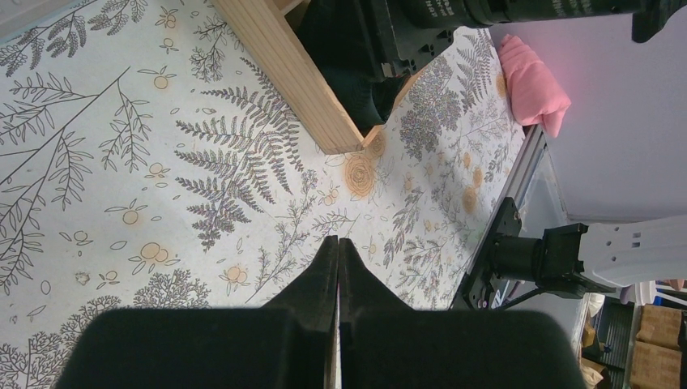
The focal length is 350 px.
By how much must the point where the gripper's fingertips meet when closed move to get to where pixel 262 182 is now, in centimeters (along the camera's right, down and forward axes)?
(-6.2, -3.1, 12.4)

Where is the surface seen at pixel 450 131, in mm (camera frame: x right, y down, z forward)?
(139, -88, 461)

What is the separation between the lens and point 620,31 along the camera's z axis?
0.51 meters

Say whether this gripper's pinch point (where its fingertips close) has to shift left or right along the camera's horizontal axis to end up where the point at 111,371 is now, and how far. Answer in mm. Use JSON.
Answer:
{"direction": "left", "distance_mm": 18}

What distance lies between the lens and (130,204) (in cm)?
21.2

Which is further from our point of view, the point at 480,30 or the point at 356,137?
the point at 480,30

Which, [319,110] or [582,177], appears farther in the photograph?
[582,177]

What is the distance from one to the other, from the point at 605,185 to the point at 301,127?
0.70 metres

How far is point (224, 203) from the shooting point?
253 millimetres

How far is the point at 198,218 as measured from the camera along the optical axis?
0.786 ft

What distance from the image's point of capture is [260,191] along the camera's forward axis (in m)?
0.27

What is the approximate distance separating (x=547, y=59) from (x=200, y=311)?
705 mm

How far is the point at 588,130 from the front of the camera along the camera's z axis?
639mm

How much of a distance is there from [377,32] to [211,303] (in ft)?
0.69

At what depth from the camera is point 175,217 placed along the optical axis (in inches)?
9.02

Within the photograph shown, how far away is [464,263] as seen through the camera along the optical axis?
48.6 centimetres

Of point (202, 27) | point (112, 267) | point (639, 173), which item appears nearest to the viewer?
point (112, 267)

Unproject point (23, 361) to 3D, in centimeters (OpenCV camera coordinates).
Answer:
(-16.6, 8.5, 17.9)

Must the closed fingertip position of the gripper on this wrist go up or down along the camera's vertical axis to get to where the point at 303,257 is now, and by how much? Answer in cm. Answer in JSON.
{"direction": "down", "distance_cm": 3.2}

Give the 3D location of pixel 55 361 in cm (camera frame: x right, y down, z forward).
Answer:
(-15.7, 8.9, 18.7)

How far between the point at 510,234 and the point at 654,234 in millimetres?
220

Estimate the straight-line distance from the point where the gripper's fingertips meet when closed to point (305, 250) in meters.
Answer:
0.16

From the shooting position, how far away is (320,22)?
0.767 ft

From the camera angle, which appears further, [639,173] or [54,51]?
[639,173]

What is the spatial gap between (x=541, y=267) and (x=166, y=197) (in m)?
0.45

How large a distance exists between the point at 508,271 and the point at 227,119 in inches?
17.09

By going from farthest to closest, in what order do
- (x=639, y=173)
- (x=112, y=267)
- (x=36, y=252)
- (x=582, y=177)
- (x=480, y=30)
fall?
(x=582, y=177), (x=639, y=173), (x=480, y=30), (x=112, y=267), (x=36, y=252)
